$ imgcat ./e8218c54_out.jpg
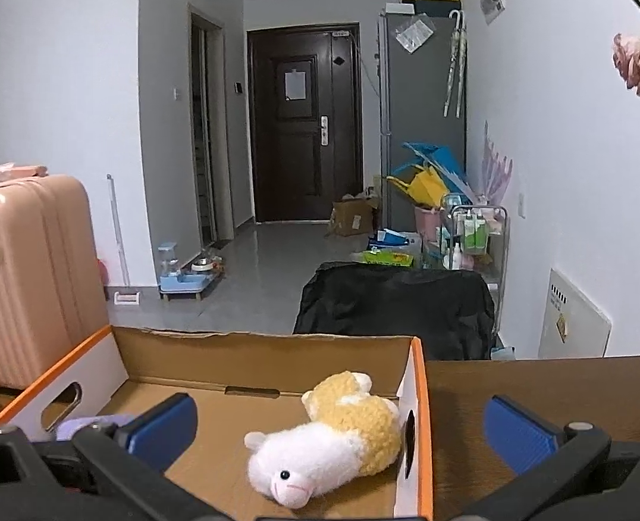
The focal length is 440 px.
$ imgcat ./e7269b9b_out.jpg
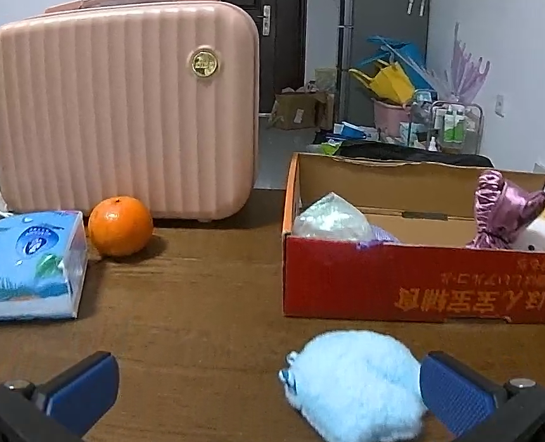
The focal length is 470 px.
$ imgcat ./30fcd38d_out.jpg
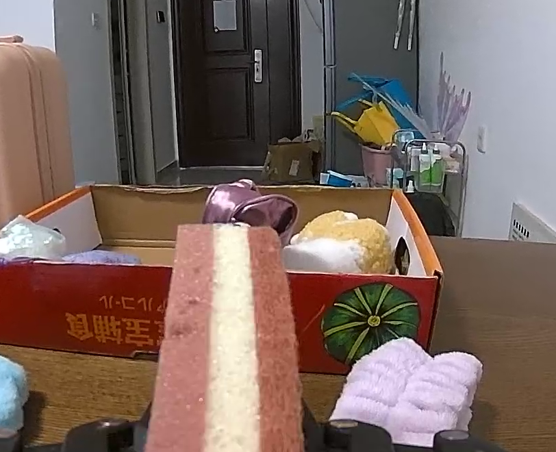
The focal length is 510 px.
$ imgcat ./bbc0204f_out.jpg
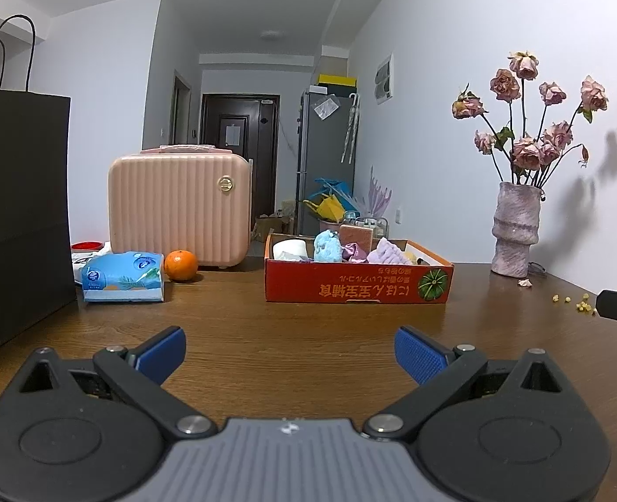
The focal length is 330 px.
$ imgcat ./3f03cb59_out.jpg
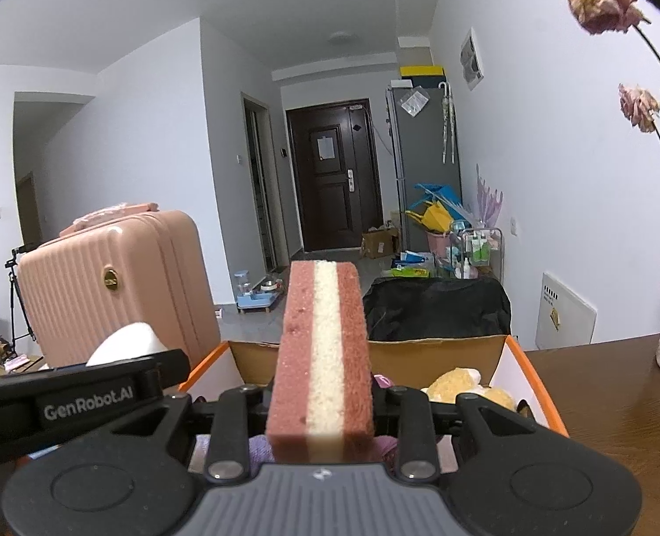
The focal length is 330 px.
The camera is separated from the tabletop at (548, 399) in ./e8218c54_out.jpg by 0.39 metres.
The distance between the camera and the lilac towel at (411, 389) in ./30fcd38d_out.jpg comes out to 0.21 metres.
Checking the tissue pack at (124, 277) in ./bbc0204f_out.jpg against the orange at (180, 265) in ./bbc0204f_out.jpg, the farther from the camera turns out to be the orange.
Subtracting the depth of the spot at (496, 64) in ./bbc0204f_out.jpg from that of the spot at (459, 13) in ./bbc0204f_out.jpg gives 0.17 metres.
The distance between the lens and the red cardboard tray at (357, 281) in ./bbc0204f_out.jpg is 0.53 metres.
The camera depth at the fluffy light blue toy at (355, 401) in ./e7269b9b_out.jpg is 0.24 metres.
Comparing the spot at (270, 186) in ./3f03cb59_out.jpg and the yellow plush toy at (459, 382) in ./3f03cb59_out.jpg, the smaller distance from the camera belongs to the yellow plush toy at (459, 382) in ./3f03cb59_out.jpg.
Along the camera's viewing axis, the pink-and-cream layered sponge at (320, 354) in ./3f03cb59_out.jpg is 0.10 metres out.
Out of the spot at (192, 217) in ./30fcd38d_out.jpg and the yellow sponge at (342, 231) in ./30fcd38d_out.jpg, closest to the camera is the yellow sponge at (342, 231) in ./30fcd38d_out.jpg.
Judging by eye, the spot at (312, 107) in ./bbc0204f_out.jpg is 3.04 metres from the camera.
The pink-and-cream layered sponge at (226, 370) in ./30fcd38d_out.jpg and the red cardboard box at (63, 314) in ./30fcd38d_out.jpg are 0.26 metres apart.
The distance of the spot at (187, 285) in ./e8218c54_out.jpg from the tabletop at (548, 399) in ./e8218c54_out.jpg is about 2.66 metres.
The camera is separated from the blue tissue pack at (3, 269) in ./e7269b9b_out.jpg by 0.32 metres.
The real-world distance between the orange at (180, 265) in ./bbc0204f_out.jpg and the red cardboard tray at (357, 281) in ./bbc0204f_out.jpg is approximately 0.31 metres.
